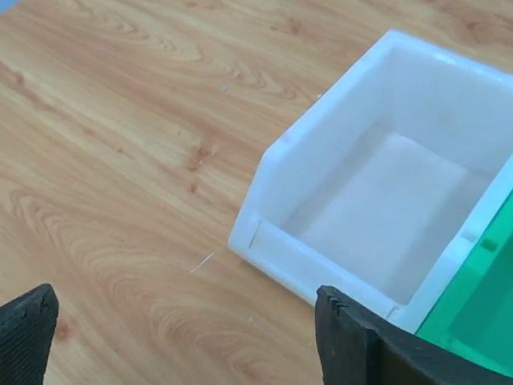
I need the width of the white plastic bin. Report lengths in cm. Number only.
12
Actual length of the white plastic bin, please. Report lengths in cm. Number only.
18
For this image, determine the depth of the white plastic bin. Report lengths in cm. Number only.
36
